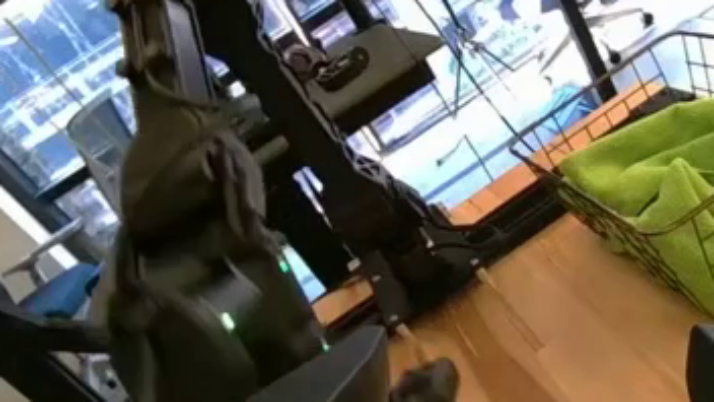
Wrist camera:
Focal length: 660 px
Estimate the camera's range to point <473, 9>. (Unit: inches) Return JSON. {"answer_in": 140.6}
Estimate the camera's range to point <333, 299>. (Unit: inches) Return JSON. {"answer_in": 35.1}
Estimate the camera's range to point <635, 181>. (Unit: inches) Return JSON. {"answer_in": 20.0}
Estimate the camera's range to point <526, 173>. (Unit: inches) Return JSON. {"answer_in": 34.1}
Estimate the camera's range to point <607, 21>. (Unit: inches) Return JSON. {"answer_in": 130.5}
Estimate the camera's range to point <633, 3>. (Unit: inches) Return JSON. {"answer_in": 131.7}
